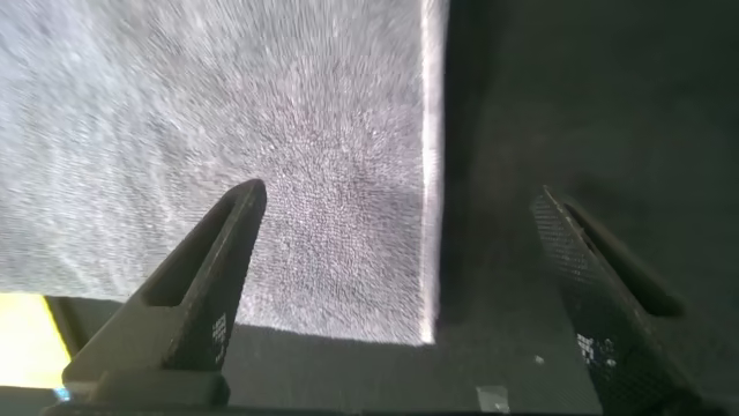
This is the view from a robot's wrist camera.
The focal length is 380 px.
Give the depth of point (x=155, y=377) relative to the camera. 61 millimeters
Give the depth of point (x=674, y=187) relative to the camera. 139 millimeters
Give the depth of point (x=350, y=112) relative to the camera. 159 millimeters
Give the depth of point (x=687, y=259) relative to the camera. 145 millimeters
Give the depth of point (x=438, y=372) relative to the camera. 190 millimeters
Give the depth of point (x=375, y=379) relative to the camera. 201 millimeters
